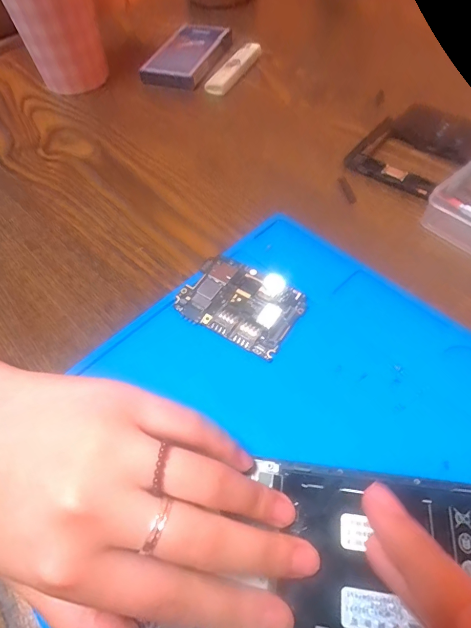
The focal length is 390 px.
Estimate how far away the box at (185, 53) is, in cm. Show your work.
Endpoints: (142, 81), (231, 30)
True size ≈ 10.2 cm
Apparent size = √((231 - 142)² + (81 - 30)²) = 103 px
Depth = focal length · true size / apparent size = 390 · 10.2 / 103 = 38.6 cm
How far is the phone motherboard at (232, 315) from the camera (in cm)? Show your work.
Endpoints: (183, 286), (285, 338)
True size ≈ 6.6 cm
Apparent size = √((285 - 183)² + (338 - 286)²) = 114 px
Depth = focal length · true size / apparent size = 390 · 6.6 / 114 = 22.6 cm
